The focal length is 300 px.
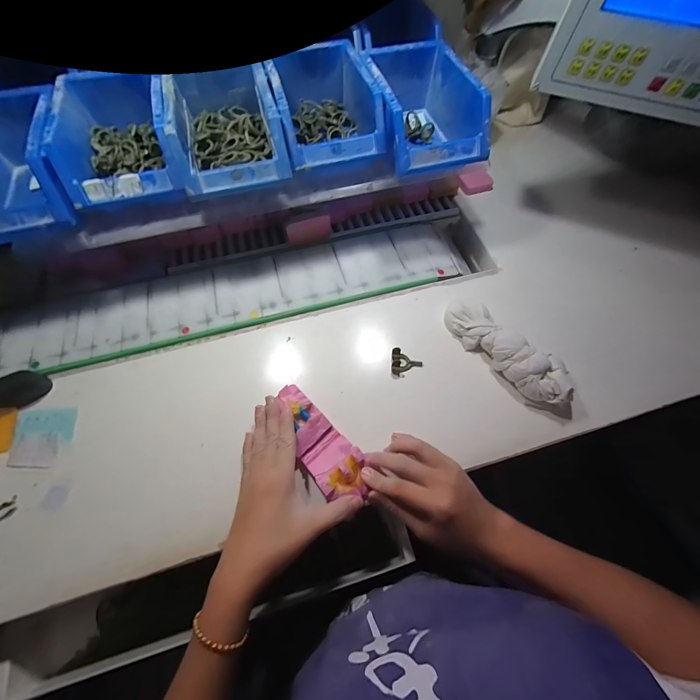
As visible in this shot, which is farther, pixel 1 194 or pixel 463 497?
pixel 1 194

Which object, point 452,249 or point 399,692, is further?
point 452,249

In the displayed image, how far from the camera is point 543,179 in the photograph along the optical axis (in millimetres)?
571

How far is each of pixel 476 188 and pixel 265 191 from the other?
0.38 meters

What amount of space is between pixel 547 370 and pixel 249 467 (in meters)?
0.36

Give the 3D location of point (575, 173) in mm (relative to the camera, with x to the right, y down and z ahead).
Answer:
(417, -327, 557)

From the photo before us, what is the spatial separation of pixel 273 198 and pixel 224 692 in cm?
48.8

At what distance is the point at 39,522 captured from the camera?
32.2 cm

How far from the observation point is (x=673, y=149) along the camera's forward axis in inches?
21.23

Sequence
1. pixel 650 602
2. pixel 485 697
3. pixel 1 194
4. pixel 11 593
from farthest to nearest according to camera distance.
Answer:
pixel 1 194, pixel 11 593, pixel 650 602, pixel 485 697

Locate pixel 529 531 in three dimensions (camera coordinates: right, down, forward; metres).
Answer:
(0.181, 0.183, 0.305)

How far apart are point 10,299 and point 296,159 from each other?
0.45 meters

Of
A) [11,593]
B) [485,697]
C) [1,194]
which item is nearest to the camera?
[485,697]

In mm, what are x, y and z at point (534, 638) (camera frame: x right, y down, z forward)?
(126, 198, 207)

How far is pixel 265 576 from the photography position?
25.3 centimetres

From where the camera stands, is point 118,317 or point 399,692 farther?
point 118,317

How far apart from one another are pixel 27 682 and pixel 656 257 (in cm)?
99.3

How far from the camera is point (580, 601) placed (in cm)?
27.4

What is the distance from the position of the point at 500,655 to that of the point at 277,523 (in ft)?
0.62

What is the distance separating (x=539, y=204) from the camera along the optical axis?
55.1 centimetres

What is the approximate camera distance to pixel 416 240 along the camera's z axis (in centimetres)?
49.8

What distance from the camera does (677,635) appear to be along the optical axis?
0.838ft

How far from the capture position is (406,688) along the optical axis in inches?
7.65
